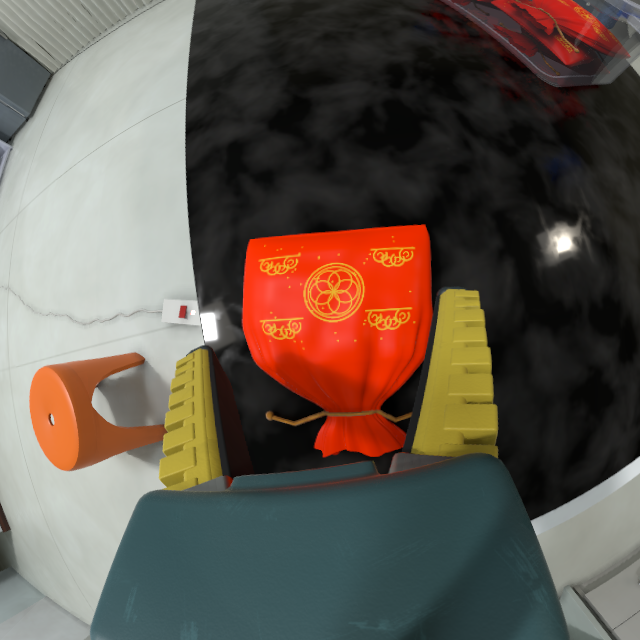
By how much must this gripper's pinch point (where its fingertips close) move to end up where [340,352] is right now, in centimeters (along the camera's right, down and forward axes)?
(1.0, 0.8, 3.6)

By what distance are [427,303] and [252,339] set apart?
4.48 inches

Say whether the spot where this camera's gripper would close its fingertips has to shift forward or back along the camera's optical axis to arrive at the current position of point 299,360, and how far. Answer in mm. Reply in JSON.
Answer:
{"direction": "forward", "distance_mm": 43}

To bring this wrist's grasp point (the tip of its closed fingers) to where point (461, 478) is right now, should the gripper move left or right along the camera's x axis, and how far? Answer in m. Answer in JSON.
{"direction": "right", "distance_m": 0.020}

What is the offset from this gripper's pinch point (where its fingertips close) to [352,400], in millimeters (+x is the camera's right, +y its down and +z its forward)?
(18, 39, 42)

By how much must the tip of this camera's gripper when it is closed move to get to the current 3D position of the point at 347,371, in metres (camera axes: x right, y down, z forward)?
(0.014, 0.020, 0.038)

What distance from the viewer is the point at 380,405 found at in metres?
0.185

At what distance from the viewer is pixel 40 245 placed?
0.840 m

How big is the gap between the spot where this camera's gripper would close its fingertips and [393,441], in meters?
0.091

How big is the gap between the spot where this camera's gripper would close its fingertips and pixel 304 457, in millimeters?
106

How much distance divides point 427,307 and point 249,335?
0.377 feet

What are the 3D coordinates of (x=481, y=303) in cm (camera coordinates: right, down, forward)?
(11.3, -1.2, 18.9)

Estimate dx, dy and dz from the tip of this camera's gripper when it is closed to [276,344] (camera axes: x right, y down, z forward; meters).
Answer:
(-0.029, 0.004, 0.043)

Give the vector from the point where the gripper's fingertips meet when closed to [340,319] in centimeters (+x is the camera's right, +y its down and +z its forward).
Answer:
(1.0, -1.1, 3.9)

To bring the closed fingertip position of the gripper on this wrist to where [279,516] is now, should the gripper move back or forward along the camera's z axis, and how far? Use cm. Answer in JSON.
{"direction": "back", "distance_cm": 9.8}

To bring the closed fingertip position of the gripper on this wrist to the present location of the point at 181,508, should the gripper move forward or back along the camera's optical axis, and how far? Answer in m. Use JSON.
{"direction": "back", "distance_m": 0.093}

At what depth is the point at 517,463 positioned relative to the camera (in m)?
0.173

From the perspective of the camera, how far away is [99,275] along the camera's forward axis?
0.750 m

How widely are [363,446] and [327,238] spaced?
138 millimetres

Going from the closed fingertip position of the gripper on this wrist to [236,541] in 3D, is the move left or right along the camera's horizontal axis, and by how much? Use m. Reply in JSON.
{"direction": "left", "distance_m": 0.016}
